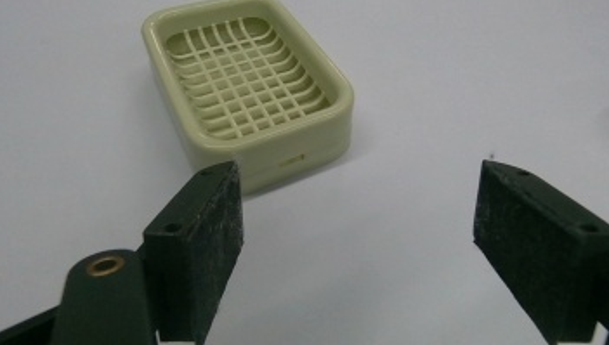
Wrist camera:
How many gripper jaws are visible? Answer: Two gripper jaws are visible.
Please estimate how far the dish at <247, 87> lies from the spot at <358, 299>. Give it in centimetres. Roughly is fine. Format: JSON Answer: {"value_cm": 13}
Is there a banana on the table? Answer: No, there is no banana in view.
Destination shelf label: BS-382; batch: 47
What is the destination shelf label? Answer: BS-382
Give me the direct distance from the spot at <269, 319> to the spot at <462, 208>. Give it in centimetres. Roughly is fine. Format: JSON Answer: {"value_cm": 11}
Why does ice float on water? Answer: Ice floats because it is less dense than liquid water.
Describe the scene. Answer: A pale green, rounded rectangular holder with a grid inside sits on a plain, light surface. Dark gripper jaws reach in from the lower left and the right, with open space between them.
